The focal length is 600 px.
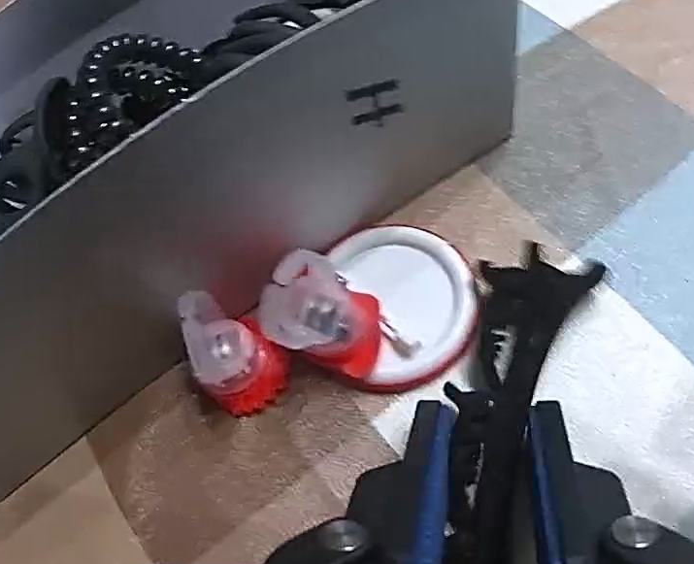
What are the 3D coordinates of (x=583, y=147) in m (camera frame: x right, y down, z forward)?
(0.065, -0.038, 0.155)

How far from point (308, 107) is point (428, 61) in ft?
0.095

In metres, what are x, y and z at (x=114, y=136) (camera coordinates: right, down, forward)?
(-0.061, -0.036, 0.142)

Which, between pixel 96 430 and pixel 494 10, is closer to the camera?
pixel 494 10

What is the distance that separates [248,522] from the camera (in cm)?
12.7

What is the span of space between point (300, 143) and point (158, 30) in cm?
9.5

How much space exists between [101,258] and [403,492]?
71 mm

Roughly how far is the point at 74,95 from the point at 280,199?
0.236 feet

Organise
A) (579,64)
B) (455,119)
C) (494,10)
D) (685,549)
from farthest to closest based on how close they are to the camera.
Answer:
(579,64)
(455,119)
(494,10)
(685,549)

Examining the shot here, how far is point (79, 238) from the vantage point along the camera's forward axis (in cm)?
10.4

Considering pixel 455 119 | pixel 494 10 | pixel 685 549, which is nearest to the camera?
pixel 685 549

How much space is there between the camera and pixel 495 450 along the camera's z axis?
4.58 inches

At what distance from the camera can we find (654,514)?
108 mm

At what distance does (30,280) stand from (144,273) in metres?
0.025

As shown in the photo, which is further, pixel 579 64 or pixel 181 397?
pixel 579 64

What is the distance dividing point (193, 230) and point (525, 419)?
0.078m

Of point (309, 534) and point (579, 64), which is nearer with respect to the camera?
point (309, 534)

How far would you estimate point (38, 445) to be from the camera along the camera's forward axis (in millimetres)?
136

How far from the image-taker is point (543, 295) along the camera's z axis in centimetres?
13.2

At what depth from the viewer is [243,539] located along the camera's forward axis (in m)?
0.125

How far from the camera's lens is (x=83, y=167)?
0.142 metres

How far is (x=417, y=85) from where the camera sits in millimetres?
125

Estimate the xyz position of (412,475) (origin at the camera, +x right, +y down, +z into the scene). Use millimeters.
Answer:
(10, 32, 94)
